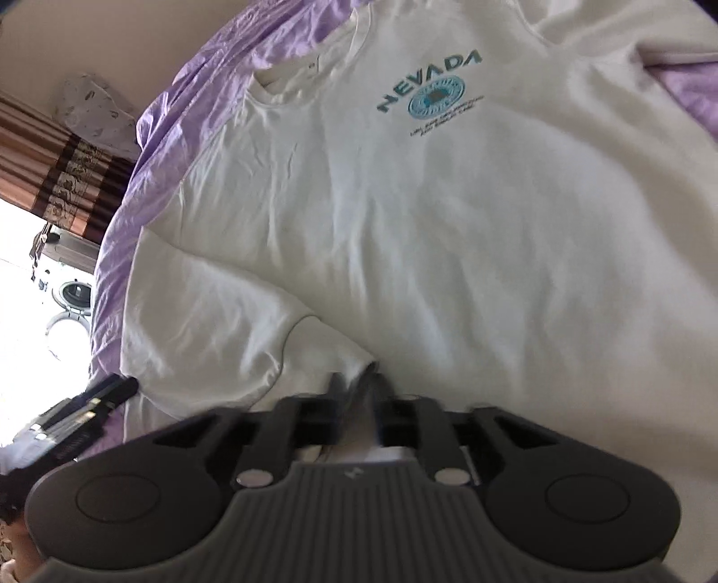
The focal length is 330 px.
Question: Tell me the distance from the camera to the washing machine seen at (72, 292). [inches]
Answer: 64.9 inches

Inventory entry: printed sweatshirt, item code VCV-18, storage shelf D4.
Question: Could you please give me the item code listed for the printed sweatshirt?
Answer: VCV-18

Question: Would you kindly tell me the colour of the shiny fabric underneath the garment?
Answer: The shiny fabric is light purple.

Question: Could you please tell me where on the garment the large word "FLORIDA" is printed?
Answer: The large word printed on the garment is actually "NEVADA", and it is on the chest.

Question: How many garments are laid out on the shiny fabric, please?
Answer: Just one.

